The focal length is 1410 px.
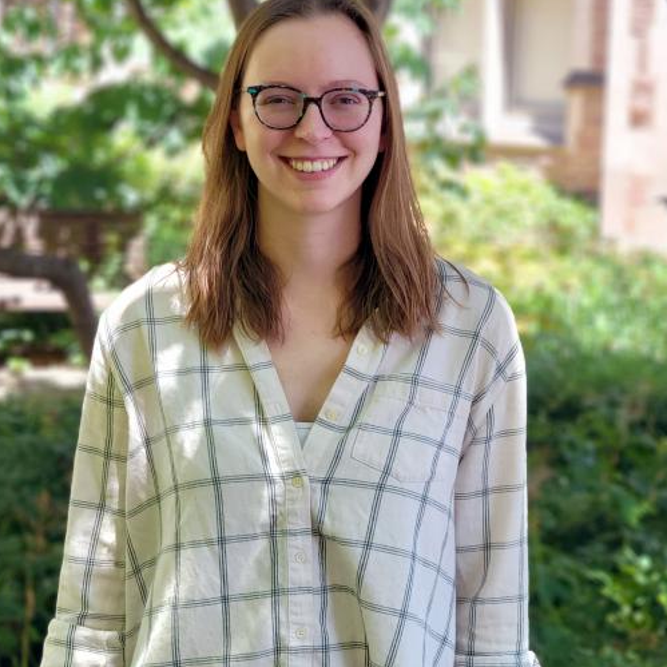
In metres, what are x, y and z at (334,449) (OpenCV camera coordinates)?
(0.00, 0.15, 1.78)

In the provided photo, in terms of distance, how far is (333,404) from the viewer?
1.80 m

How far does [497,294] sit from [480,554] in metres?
0.34

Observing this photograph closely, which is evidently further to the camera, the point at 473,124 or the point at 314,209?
the point at 473,124

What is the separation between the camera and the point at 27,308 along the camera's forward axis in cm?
933

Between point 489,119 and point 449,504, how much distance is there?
14.9 metres

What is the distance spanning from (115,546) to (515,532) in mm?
528

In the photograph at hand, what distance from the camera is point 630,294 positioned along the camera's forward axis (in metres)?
10.5

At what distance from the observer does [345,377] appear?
181 cm

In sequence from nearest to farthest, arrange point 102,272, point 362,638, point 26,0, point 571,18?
point 362,638 < point 102,272 < point 26,0 < point 571,18

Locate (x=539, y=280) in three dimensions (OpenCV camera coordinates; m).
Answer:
(1.67, -0.44, 11.51)

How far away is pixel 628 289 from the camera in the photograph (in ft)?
35.4

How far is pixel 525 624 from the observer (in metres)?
1.89

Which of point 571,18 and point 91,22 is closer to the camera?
point 91,22

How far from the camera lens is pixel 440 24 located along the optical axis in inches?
669

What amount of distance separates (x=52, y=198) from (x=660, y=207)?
21.2ft

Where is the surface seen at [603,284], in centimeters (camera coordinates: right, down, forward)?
(209, -38, 1100)

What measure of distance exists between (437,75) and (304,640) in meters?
15.8

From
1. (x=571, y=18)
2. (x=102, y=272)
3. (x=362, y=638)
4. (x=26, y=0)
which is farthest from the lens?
(x=571, y=18)

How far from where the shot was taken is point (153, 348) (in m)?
1.85

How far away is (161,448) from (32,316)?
830cm

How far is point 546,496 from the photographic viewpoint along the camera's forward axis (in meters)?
5.06

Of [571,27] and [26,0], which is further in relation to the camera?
[571,27]
